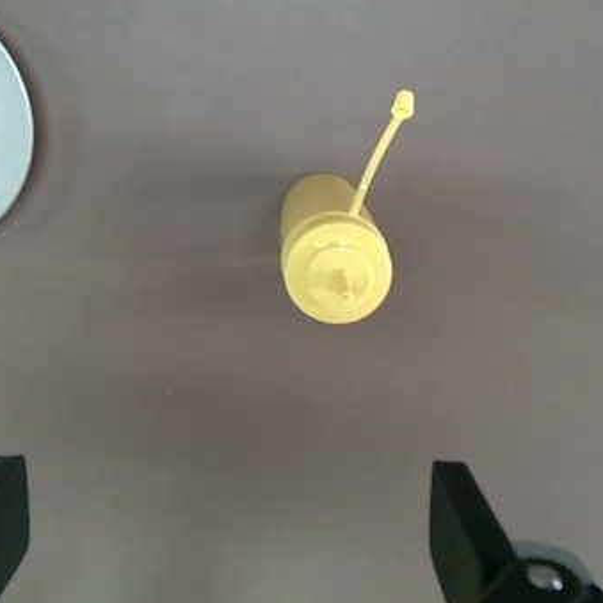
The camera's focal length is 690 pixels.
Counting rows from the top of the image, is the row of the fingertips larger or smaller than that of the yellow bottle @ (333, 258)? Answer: The row number is larger for the fingertips.
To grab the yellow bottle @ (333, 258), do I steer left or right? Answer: Easy: right.
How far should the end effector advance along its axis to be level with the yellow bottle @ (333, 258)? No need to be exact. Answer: Something like 9 inches.
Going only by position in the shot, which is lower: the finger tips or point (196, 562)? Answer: Point (196, 562) is lower in the shot.
